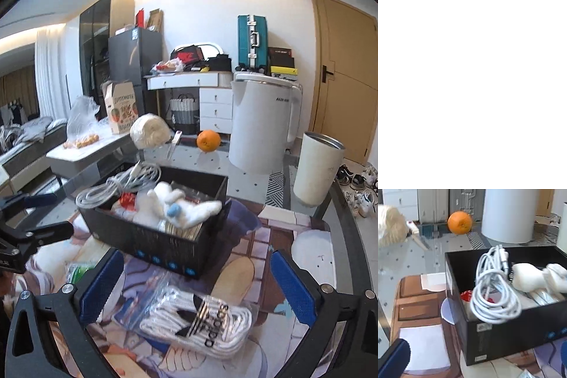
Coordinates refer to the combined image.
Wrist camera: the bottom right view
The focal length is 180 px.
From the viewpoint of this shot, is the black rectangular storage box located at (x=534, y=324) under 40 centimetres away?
Yes.
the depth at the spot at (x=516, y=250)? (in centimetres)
24.8
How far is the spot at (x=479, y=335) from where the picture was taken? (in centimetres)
14.8
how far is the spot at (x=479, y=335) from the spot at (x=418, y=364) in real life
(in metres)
0.084
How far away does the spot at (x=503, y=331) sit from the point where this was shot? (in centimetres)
15.4
